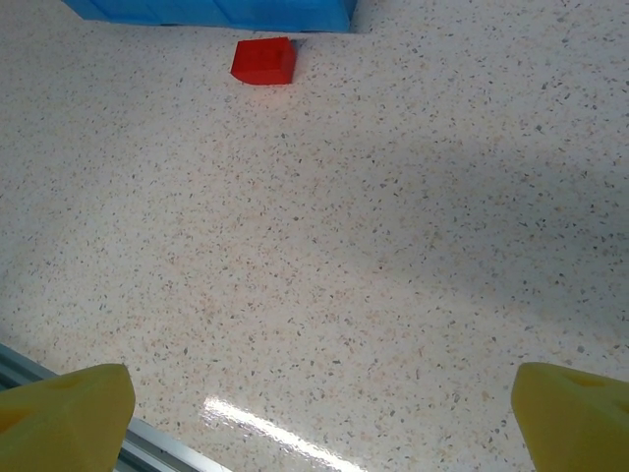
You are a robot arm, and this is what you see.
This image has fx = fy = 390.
Quick one: depth of the small red lego at [262, 61]? Reply in plain English.
The small red lego at [262, 61] appears at a camera distance of 320mm.
Actual length of the small red lego at [262, 61], please. Reply in plain English.
The estimated length of the small red lego at [262, 61] is 53mm.
